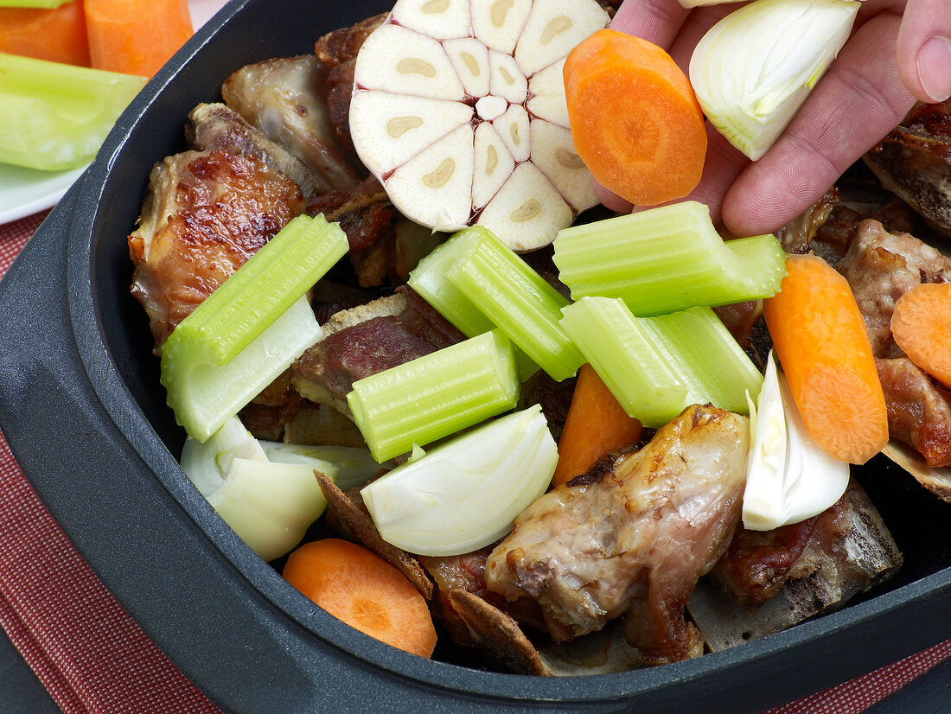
Hey, how wide's the celery piece on plate seen at (667, 262)?
A: 4.5 cm
B: 7.7 cm
C: 2.6 cm
C: 2.6 cm
Is the garlic clove seen at (400, 125) more than 3 cm in width?
A: Yes
B: No
B: No
More than 1.6 cm wide: is that true of the celery stick seen at (249, 326)?
A: No
B: Yes
B: Yes
How long is the garlic clove seen at (400, 125) at its longest point?
A: 5.0 cm
B: 2.1 cm
C: 3.2 cm
C: 3.2 cm
How much does the carrot slice seen at (827, 360) measure along its longest side?
A: 5.1 cm
B: 7.9 cm
A: 5.1 cm
